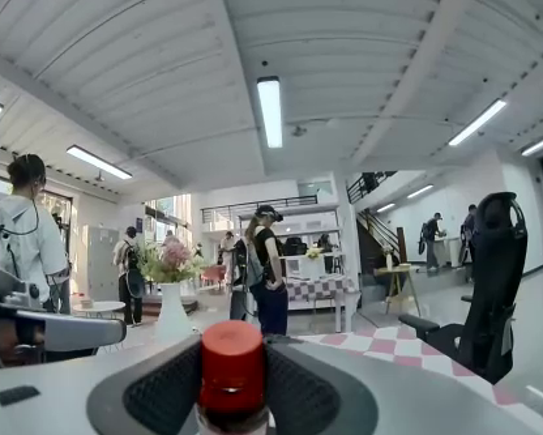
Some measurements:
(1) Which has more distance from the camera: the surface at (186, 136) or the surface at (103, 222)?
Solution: The surface at (103, 222)
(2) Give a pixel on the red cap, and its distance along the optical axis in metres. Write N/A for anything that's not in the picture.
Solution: (234, 363), 0.08 metres
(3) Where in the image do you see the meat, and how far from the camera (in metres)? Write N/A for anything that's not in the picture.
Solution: N/A
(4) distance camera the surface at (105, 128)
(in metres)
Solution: 2.01 metres
